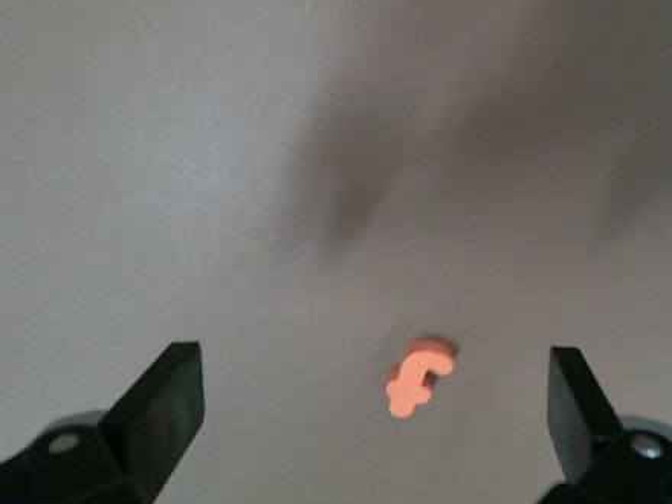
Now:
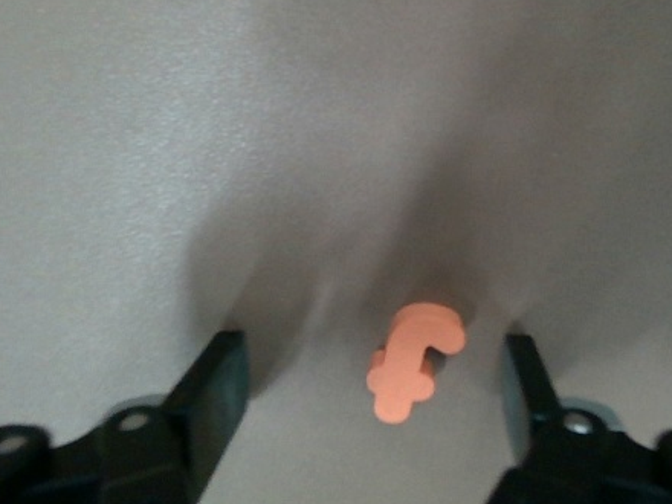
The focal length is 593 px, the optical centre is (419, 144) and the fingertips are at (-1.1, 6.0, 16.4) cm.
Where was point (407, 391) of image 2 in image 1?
[410, 398]
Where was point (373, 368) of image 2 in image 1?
[388, 381]
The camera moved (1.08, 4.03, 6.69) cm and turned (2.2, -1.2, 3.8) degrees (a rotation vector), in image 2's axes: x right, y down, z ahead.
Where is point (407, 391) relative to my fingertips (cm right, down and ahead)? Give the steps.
Same point in image 1: (410, 398)
Lens distortion: small
Corrected for the turn = (410, 398) rotated by (-2.2, 1.2, -3.8) degrees = (440, 425)
Parallax in y = 425 - 391 = 34 px
Pixels from centre = 425 - 144 = 281 px
Depth = (focal length * move down - pixels from centre * move ahead) / parallax = (593 * 4.03 - 281 * 6.69) / 34 = (2389.79 - 1879.89) / 34 = 509.9 / 34 = 15.0 cm
Right of the camera = (x - centre x) * depth / focal length = (407 - 419) * 15.0 / 593 = -0.3 cm
Down from the camera = (y - centre y) * depth / focal length = (391 - 144) * 15.0 / 593 = 6.2 cm
Offset = (right, down, depth) - fingertips = (-0.3, 6.2, 15.0) - (-1.1, 6.0, 16.4) = (0.8, 0.2, -1.4) cm
Between the fingers? yes
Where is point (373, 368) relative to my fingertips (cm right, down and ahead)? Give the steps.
Same point in image 1: (388, 381)
Lens distortion: small
Corrected for the turn = (388, 381) rotated by (-2.2, 1.2, -3.8) degrees = (417, 409)
Parallax in x = 417 - 373 = 44 px
Pixels from centre = 417 - 419 = -2 px
Depth = (focal length * move right - pixels from centre * move ahead) / parallax = (593 * 1.08 - (-2) * 6.69) / 44 = (640.44 - (-13.38)) / 44 = 653.82 / 44 = 14.9 cm
Right of the camera = (x - centre x) * depth / focal length = (373 - 419) * 14.9 / 593 = -1.2 cm
Down from the camera = (y - centre y) * depth / focal length = (368 - 144) * 14.9 / 593 = 5.6 cm
Offset = (right, down, depth) - fingertips = (-1.2, 5.6, 14.9) - (-1.1, 6.0, 16.4) = (-0.1, -0.4, -1.5) cm
Between the fingers? yes
